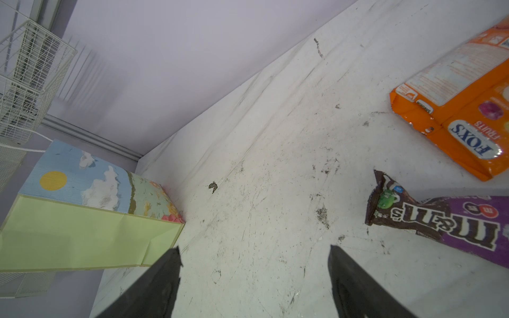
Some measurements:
**Question:** If y coordinates were measured upward from the bottom edge of the photo, which of the orange crinkly packet at (454,110) or the dark purple bar wrapper would have the larger y?
**Answer:** the orange crinkly packet

**Question:** Is a right pan the correct fix for the dark purple bar wrapper being off-centre?
**Answer:** yes

**Question:** To drag a selection box from the center of the dark purple bar wrapper to the center of the orange crinkly packet at (454,110) in top-origin pixel coordinates, would the y displacement be negative or positive?
**Answer:** negative

**Question:** Would packing the dark purple bar wrapper away shrink the tally of items left of the gripper in the camera's view?
**Answer:** no

**Question:** Sideways bump of the orange crinkly packet at (454,110) with the gripper: trailing edge is right or left, camera view?
**Answer:** left

